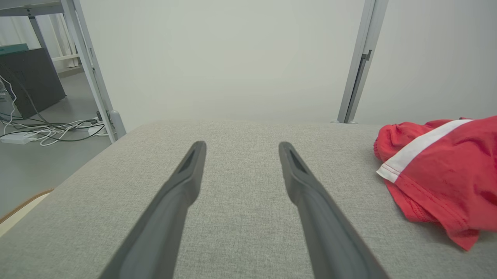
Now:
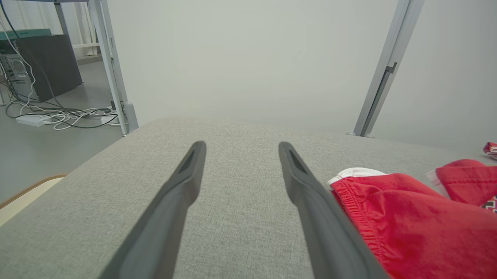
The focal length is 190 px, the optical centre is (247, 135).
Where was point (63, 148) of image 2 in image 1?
[51, 164]
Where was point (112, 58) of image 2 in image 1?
[93, 68]
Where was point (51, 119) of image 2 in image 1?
[36, 135]
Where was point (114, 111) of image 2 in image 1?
[101, 121]
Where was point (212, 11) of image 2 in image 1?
[188, 14]
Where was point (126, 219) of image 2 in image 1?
[118, 221]
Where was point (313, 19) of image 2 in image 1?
[288, 14]
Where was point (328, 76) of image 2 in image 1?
[308, 68]
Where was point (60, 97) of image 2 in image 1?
[44, 112]
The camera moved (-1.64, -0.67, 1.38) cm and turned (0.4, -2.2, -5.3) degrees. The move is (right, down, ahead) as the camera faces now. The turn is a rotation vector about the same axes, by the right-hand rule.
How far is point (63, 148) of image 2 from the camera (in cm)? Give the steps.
Match in image 1: (51, 164)
Lens distortion: too large to triangulate
Estimated depth ≈ 93.0 cm
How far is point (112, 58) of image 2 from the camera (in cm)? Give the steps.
Match in image 1: (93, 68)
Lens distortion: too large to triangulate
Estimated depth ≈ 77.4 cm
